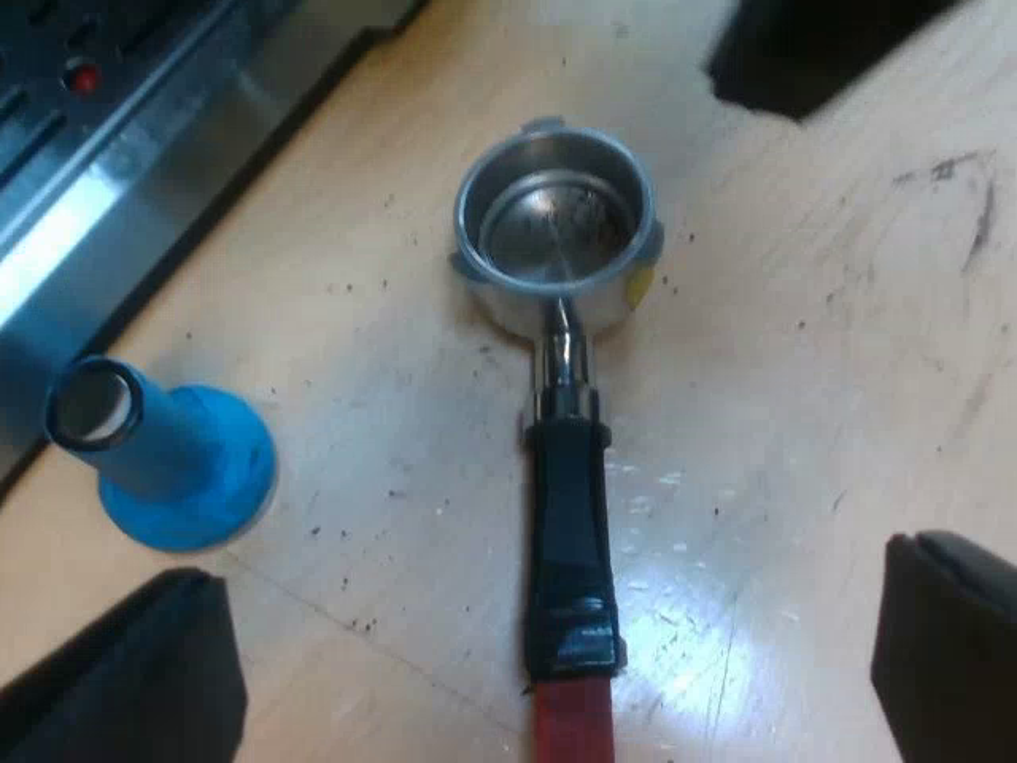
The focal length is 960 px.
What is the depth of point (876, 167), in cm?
32.7
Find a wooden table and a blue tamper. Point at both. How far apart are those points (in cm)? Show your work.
Wooden table: at (827, 350), depth ≈ 30.5 cm
Blue tamper: at (175, 461), depth ≈ 25.4 cm
Difference in the image plane ≈ 19.0 cm
Depth difference = 30.5 - 25.4 = 5.1 cm
Total distance = sqrt(difference in the image plane^2 + depth difference^2) = sqrt(19.0^2 + 5.1^2) = 19.7 cm
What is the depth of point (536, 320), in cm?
28.8
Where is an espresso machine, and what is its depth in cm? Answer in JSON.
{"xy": [145, 145], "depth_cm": 27.6}
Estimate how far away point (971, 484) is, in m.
0.290
